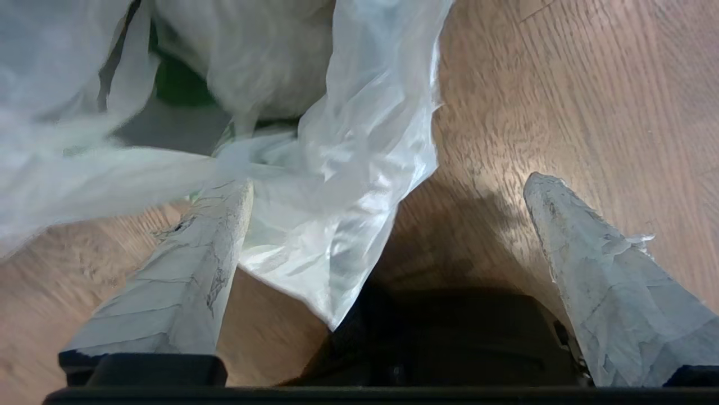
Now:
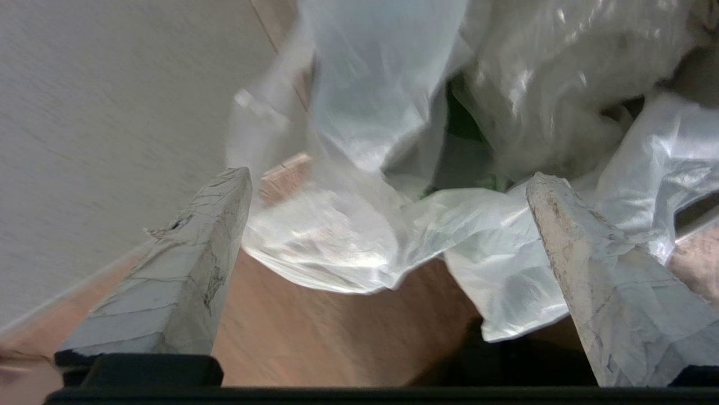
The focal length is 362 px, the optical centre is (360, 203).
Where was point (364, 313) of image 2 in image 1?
[228, 325]
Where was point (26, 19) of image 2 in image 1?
out of view
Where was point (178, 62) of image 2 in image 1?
out of view
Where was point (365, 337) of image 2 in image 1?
[237, 351]
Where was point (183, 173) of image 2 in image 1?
out of view
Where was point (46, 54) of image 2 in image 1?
out of view
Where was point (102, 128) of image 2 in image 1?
out of view
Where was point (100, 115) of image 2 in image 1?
out of view
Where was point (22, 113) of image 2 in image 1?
out of view
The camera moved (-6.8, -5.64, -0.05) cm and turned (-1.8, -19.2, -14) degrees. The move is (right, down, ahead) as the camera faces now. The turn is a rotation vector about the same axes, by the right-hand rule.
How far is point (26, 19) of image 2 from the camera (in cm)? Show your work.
Match in image 1: out of view, so can't triangulate
Depth ≈ 31.0 cm
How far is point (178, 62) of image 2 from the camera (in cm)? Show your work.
Match in image 1: out of view, so can't triangulate
Depth ≈ 41.5 cm
